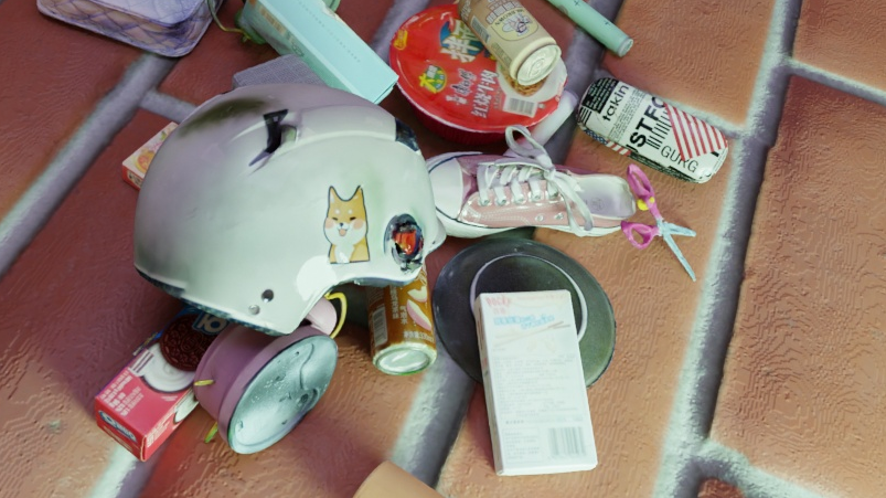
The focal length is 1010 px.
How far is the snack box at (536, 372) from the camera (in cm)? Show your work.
Edges: (522, 292), (547, 474)
True size across the view ≈ 16.1 cm
Apparent size = √((547 - 522)² + (474 - 292)²) = 184 px
Depth = focal length × true size / apparent size = 1010 × 16.1 / 184 = 88.4 cm
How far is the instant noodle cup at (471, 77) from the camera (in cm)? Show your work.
Edges: (397, 30), (554, 113)
True size across the view ≈ 19.4 cm
Apparent size = √((554 - 397)² + (113 - 30)²) = 178 px
Depth = focal length × true size / apparent size = 1010 × 19.4 / 178 = 110.1 cm
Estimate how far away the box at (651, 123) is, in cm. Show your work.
Edges: (582, 97), (721, 166)
True size across the view ≈ 17.0 cm
Apparent size = √((721 - 582)² + (166 - 97)²) = 155 px
Depth = focal length × true size / apparent size = 1010 × 17.0 / 155 = 110.8 cm
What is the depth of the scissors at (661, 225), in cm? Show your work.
Edges: (629, 165), (695, 281)
True size across the view ≈ 13.3 cm
Apparent size = √((695 - 629)² + (281 - 165)²) = 133 px
Depth = focal length × true size / apparent size = 1010 × 13.3 / 133 = 101.0 cm
